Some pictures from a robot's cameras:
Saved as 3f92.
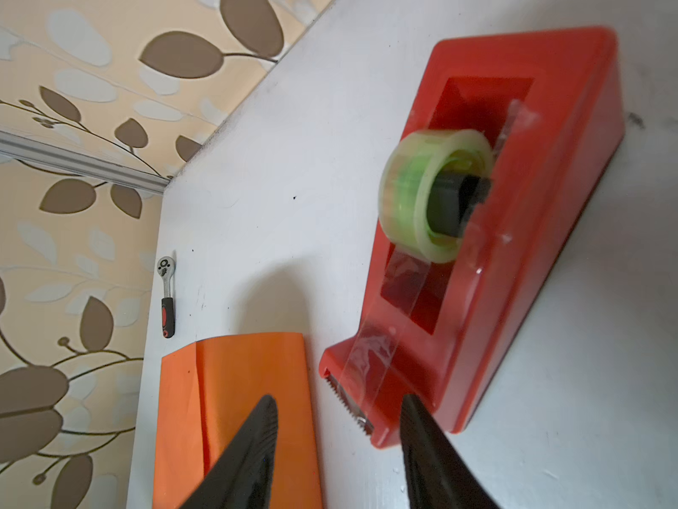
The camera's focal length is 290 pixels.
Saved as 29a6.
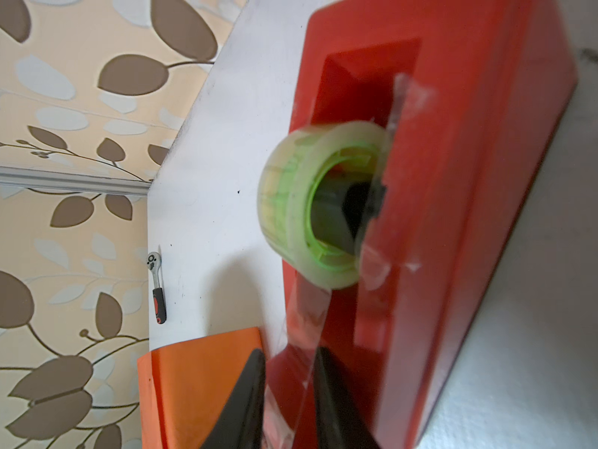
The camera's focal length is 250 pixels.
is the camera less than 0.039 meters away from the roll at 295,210 No.
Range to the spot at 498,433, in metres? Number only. 0.097
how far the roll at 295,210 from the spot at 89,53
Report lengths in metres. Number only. 0.435
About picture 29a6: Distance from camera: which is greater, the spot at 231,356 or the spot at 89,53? spot at 89,53
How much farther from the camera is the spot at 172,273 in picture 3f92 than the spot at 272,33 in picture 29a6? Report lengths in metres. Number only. 0.317
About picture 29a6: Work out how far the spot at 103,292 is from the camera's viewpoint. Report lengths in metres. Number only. 0.656
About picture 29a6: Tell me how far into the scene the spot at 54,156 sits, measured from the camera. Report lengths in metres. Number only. 0.535
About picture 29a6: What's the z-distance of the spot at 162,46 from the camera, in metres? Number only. 0.327
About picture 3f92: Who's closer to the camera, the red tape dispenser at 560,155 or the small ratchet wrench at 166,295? red tape dispenser
